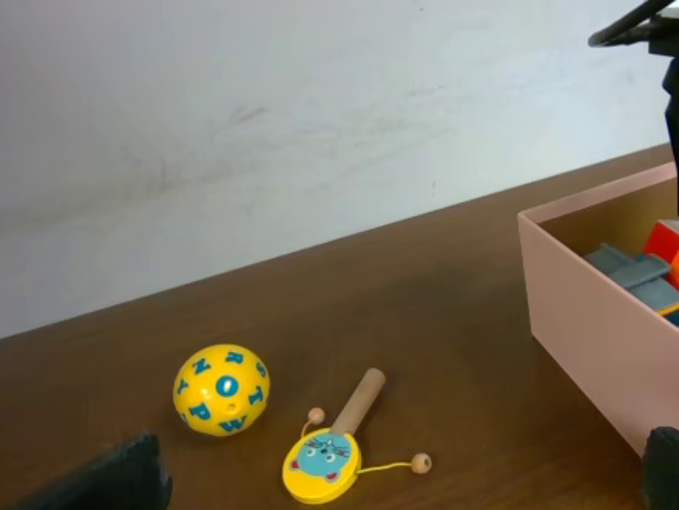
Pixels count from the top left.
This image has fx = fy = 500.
Input: If the column index for the wooden handle were accidentally copied from the one-eyed yellow ball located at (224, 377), would it be too small or too large, with columns numbered left to right?
Output: Too small
Input: After rotating the photo 90 degrees clockwise, is the wooden handle higher or lower than the one-eyed yellow ball?
Output: Lower
